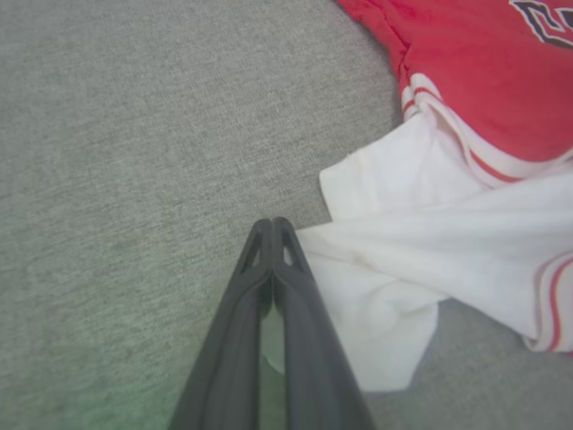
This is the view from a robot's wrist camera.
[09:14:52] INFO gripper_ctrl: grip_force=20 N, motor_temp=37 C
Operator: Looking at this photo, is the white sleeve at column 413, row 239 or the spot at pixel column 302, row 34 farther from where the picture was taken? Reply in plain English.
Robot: Between the white sleeve at column 413, row 239 and the spot at pixel column 302, row 34, the more distant from the lens is the spot at pixel column 302, row 34.
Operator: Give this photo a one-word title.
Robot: Laundry
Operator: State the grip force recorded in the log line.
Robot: The recorded grip force is 20 N.
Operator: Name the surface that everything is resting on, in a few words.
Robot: Grey fabric-covered surface
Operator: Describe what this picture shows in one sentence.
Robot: A dark two-fingered gripper reaches toward white fabric lying next to a red garment with white trim on a grey fabric surface.
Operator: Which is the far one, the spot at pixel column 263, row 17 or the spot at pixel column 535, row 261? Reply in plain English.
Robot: Looking at the spot at pixel column 263, row 17 and the spot at pixel column 535, row 261, the one further back is the spot at pixel column 263, row 17.
